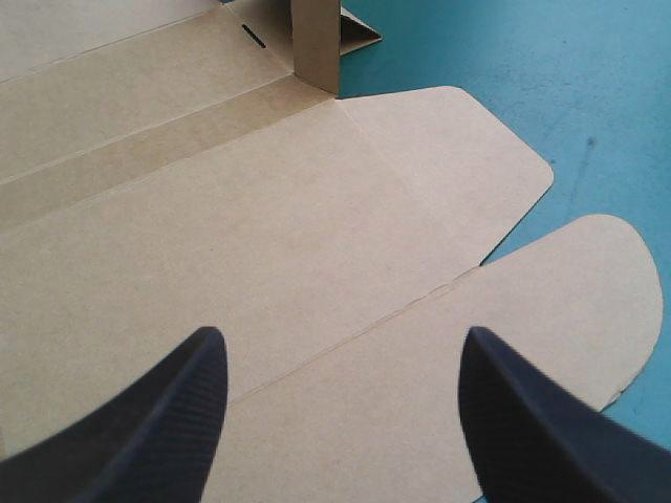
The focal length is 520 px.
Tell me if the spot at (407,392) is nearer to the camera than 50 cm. yep
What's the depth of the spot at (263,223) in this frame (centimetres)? 36.2 cm
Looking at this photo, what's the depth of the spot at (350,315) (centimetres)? 30.7 cm
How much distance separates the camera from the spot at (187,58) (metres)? 0.519 m
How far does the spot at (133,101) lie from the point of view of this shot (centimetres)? 47.4 cm
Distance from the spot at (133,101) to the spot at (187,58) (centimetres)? 7.8 cm
